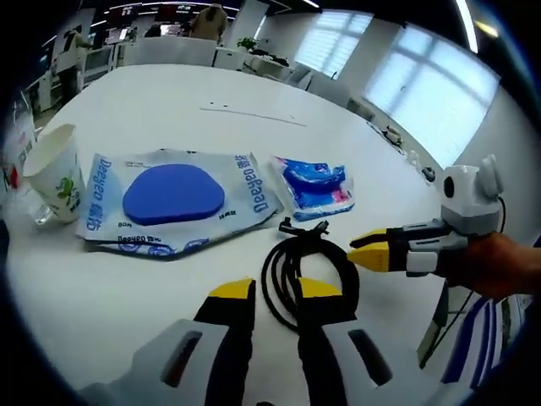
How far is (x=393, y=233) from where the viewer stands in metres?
0.170

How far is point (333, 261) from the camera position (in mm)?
192

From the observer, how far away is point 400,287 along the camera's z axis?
8.13 inches

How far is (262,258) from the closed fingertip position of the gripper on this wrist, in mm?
43

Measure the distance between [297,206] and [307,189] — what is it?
0.128ft

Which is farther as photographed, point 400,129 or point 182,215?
point 400,129

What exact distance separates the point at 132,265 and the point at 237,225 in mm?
108

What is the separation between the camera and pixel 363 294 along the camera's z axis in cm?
17.7

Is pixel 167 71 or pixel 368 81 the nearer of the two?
pixel 167 71

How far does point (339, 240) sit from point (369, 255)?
7.0 centimetres

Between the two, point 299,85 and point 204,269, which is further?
point 299,85

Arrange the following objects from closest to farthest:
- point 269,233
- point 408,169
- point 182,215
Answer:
1. point 182,215
2. point 269,233
3. point 408,169

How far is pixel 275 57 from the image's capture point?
2.588m

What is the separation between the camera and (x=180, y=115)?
0.274 metres

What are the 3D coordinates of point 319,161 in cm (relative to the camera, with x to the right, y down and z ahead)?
(8.6, -8.0, 34.4)

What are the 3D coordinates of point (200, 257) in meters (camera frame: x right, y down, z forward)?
(-0.066, 0.049, 0.141)

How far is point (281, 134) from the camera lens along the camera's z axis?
0.363 m

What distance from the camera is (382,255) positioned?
5.68 inches

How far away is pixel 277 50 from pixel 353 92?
2.822 m

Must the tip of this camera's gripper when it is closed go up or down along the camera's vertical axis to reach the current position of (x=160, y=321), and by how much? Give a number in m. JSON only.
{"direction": "down", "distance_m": 0.041}

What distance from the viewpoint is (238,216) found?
0.578 ft

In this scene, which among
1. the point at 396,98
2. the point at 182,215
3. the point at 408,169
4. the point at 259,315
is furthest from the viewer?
the point at 396,98

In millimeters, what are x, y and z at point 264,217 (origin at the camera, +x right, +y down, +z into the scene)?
(-12, 17, 184)

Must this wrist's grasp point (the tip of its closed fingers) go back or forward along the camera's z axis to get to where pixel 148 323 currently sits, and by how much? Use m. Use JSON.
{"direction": "back", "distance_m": 0.040}

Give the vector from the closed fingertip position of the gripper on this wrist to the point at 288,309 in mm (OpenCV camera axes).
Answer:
(14, 45, 13)

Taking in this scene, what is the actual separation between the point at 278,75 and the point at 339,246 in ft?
10.665

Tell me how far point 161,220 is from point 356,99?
3003 mm
